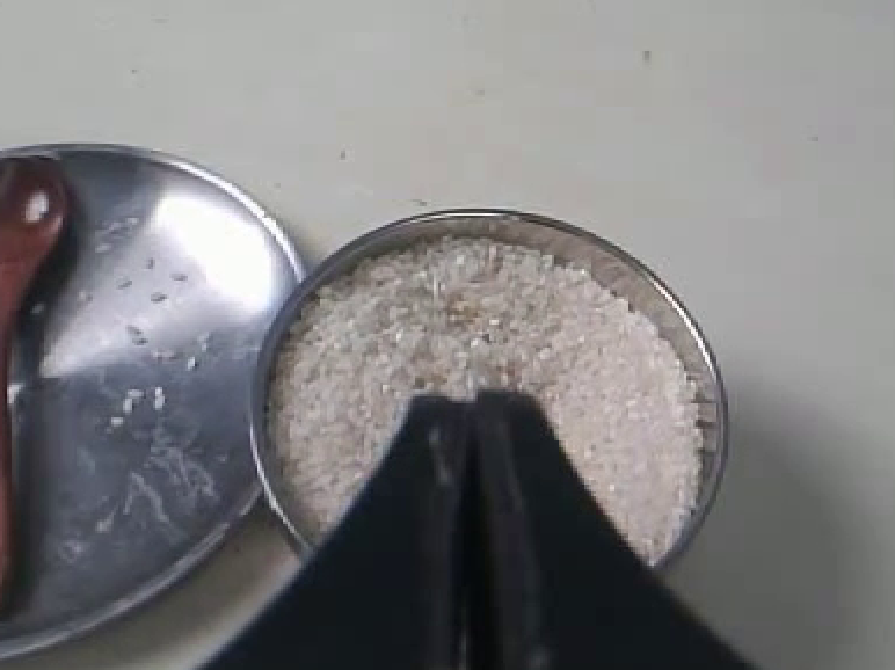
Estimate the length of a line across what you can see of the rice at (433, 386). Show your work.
Real size: about 12.6 cm
Opposite edges: (276, 372), (696, 411)
Apparent size = sqrt((696 - 276)^2 + (411 - 372)^2) = 422 px
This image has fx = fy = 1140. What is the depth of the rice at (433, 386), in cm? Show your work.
Depth = focal length * real size / apparent size = 1140 * 12.6 / 422 = 34.0 cm
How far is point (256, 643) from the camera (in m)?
0.072
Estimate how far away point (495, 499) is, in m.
0.093
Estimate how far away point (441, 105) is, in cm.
51.0
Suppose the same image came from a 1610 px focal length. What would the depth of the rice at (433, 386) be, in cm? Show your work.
Depth = focal length * real size / apparent size = 1610 * 12.6 / 422 = 48.1 cm
